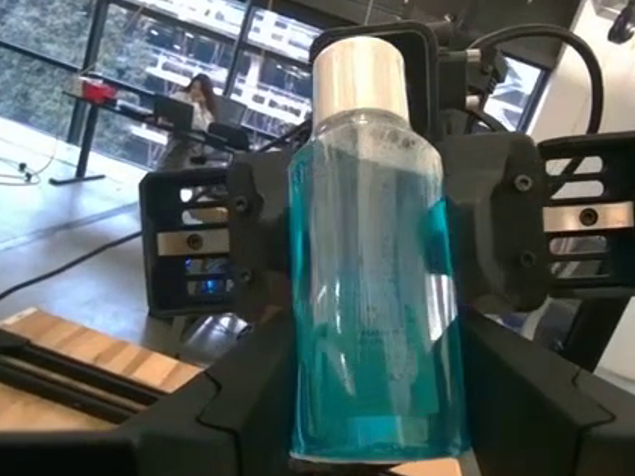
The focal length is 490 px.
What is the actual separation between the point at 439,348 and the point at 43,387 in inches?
27.64

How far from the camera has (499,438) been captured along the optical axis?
7.8 centimetres

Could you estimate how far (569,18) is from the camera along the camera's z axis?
4.644 m

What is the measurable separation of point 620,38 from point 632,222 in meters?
5.115

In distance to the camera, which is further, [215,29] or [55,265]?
[215,29]

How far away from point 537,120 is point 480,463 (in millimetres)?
5011

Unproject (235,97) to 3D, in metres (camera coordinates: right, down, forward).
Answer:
(-0.775, -1.325, 4.653)

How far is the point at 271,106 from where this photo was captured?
4642 mm

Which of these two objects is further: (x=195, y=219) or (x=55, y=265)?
(x=55, y=265)

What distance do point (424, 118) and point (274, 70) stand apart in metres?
4.688

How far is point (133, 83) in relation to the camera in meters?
4.646

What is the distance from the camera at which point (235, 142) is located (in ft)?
14.809

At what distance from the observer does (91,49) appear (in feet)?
15.146

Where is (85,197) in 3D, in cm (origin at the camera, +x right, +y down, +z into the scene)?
(-200.2, -35.1, 428.4)

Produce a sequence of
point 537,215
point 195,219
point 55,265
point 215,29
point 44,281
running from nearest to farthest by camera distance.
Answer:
point 537,215
point 195,219
point 44,281
point 55,265
point 215,29

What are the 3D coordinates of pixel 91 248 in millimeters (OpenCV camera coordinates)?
(-1514, 72, 3322)

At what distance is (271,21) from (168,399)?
4.907 m

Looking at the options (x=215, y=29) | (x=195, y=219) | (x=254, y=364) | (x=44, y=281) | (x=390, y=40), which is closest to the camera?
(x=254, y=364)

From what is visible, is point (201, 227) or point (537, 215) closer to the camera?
point (537, 215)

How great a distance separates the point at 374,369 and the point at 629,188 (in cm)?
13.3

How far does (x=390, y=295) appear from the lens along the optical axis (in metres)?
0.091

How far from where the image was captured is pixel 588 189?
0.581ft

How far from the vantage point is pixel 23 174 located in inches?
166.54
